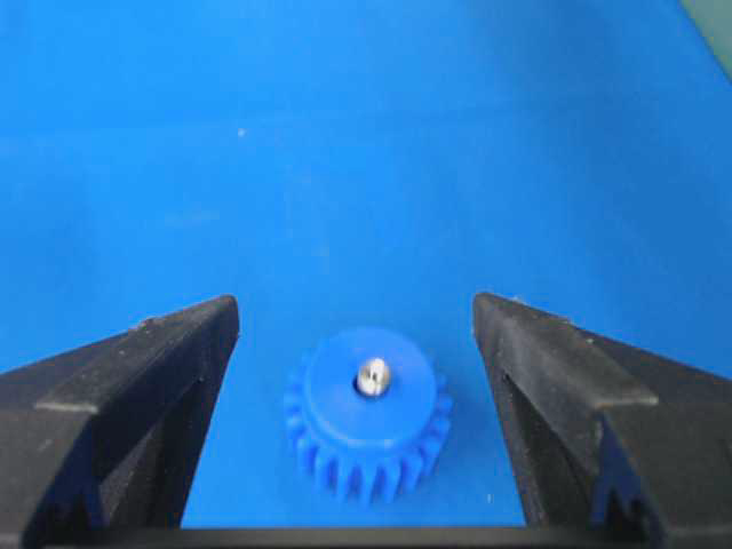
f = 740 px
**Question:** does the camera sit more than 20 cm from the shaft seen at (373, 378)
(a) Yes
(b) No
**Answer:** (a)

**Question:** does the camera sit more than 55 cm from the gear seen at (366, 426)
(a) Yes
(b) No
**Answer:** (b)

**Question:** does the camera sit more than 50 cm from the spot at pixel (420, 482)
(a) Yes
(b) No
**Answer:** (b)

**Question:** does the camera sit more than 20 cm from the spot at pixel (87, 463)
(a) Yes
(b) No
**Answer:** (b)

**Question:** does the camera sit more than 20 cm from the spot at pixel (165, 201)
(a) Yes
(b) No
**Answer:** (a)

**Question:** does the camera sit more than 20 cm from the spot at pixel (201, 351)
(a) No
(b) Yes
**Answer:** (a)

